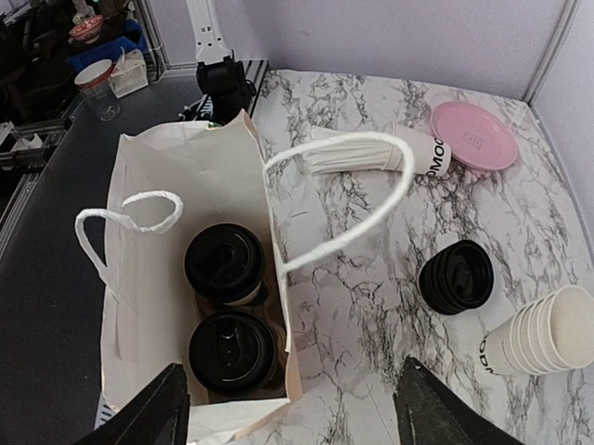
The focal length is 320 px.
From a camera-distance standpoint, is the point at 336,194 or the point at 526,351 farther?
the point at 336,194

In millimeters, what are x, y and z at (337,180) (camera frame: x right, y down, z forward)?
(82, -68, 540)

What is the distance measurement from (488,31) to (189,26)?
2.432 ft

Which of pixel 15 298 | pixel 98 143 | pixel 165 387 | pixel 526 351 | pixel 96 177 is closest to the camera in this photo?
pixel 165 387

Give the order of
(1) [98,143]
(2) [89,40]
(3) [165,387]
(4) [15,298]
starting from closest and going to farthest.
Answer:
(3) [165,387], (4) [15,298], (1) [98,143], (2) [89,40]

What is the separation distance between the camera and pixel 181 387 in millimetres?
88

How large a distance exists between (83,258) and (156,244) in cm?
33.0

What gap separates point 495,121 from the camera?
0.58m

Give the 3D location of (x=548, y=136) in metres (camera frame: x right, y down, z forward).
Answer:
(0.640, -0.206, 0.593)

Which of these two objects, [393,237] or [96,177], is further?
[96,177]

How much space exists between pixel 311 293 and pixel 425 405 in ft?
1.22

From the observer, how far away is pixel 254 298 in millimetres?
357

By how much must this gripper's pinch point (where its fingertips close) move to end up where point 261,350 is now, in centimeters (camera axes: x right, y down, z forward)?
(-2.7, 6.9, 18.5)

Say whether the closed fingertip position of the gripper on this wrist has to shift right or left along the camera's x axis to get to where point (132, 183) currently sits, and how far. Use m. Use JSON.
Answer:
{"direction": "left", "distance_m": 0.128}

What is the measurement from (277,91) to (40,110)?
0.74 m

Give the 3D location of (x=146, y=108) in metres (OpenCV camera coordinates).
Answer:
(-0.346, -0.271, 0.689)

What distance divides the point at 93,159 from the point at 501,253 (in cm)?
82.5

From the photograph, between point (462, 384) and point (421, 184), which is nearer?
point (462, 384)

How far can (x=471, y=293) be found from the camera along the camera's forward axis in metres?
0.38

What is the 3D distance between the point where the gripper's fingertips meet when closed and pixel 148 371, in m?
0.16

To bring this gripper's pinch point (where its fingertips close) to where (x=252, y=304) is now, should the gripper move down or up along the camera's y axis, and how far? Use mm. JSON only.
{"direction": "down", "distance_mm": 48}

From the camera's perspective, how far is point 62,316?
1.405 ft

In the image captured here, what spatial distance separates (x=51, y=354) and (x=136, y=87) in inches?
26.17

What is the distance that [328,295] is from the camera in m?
0.44

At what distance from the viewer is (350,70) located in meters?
0.75

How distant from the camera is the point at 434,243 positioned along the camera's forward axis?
0.47 m

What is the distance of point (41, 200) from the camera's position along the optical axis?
563 mm
